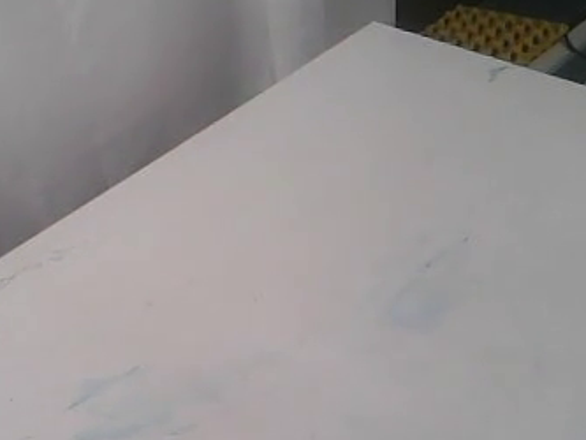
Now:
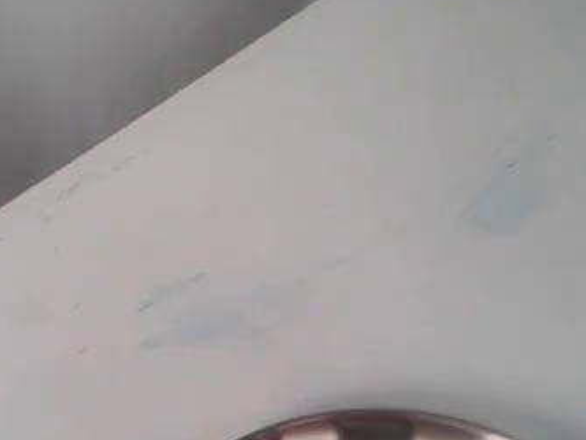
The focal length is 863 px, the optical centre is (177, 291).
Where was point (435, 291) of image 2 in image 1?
[356, 389]
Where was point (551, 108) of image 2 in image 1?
[466, 211]
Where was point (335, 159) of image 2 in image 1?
[265, 255]
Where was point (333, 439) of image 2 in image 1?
out of view
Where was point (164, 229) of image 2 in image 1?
[99, 321]
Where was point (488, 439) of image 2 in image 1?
out of view
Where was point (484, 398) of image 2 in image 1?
out of view
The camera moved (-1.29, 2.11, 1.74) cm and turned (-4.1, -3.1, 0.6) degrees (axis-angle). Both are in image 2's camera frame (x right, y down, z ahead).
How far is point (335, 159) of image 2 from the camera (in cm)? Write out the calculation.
Same point in image 1: (265, 255)
Lens distortion: small
Without the rotation = (265, 255) rotated by (4.1, 3.1, -0.6) degrees = (312, 191)
Parallax in y = 191 - 159 = 32 px
Pixels from centre = 191 - 291 = -100 px
Depth = (focal length * move down - pixels from centre * move ahead) / parallax = (863 * 2.11 - (-100) * 1.74) / 32 = (1820.93 - (-174)) / 32 = 1994.93 / 32 = 62.3 cm
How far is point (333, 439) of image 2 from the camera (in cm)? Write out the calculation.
Same point in image 1: out of view, so can't triangulate
Depth: about 44.4 cm
